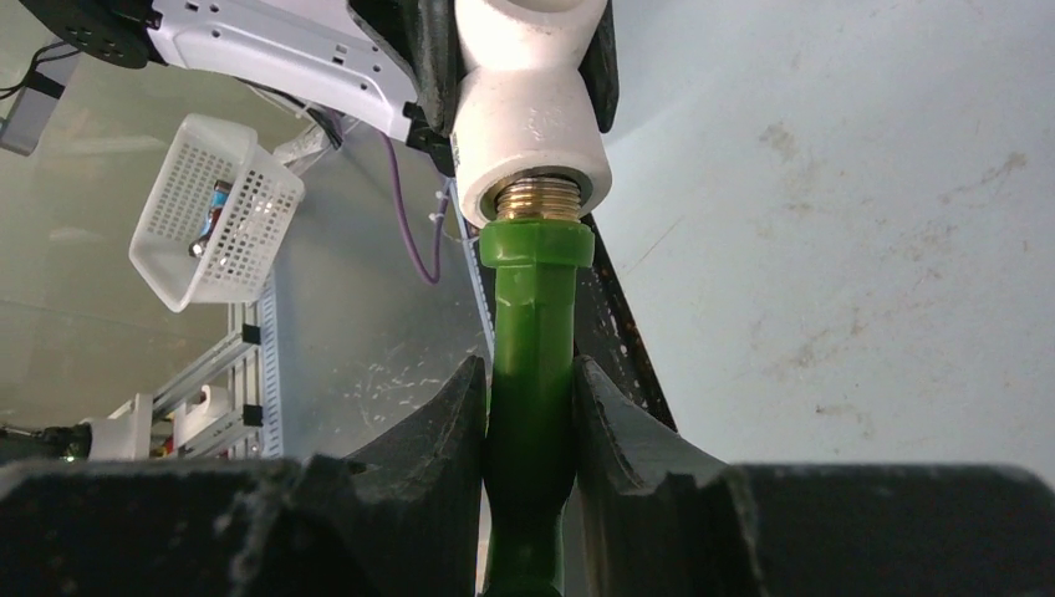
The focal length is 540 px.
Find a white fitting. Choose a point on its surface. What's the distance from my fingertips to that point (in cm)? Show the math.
Where the fingertips would meet: pixel (529, 363), depth: about 14.9 cm
White fitting: pixel (525, 123), depth: about 11.9 cm
Forward = object depth - fingertip depth = 11.9 - 14.9 = -3.0 cm
Right of the fingertips: about -0.1 cm
Down from the fingertips: about -5.7 cm
Total distance = sqrt(forward^2 + right^2 + down^2) = sqrt((-3.0)^2 + (-0.1)^2 + (-5.7)^2) = 6.4 cm
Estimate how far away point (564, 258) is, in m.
0.12
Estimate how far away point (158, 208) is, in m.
0.91
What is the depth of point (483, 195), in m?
0.13
